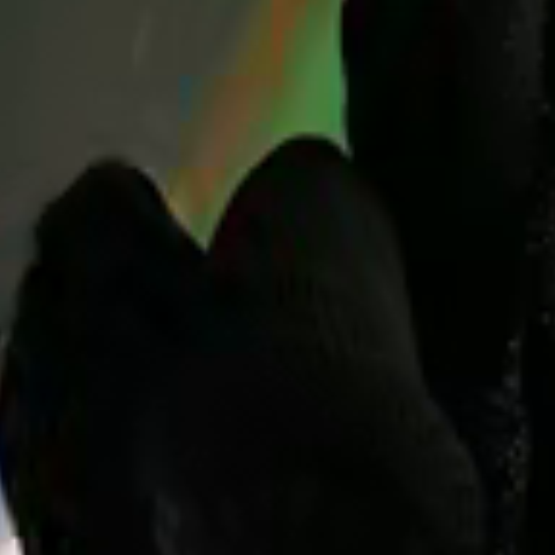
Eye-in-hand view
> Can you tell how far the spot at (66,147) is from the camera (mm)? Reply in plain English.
Maybe 215 millimetres.
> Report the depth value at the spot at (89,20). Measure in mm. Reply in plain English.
Approximately 200 millimetres.
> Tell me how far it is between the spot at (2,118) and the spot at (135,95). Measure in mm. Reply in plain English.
57 millimetres
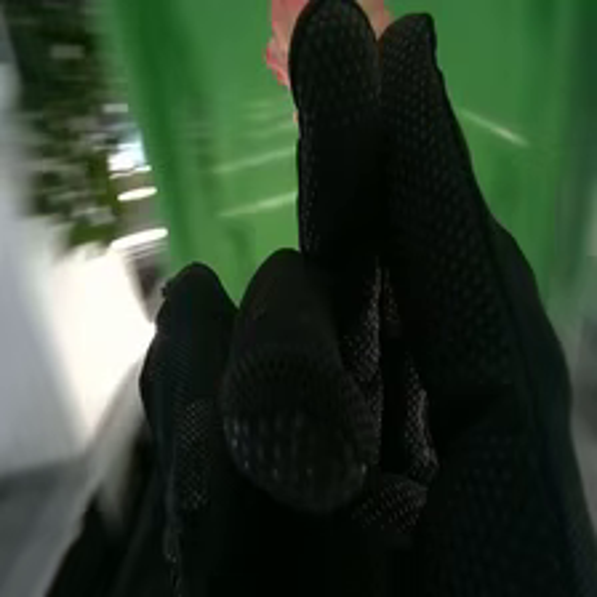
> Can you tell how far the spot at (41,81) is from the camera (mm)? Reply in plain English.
Maybe 2096 millimetres.
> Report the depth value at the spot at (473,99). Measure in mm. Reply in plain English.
Approximately 1127 millimetres.
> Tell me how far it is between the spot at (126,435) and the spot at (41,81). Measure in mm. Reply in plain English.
1729 millimetres
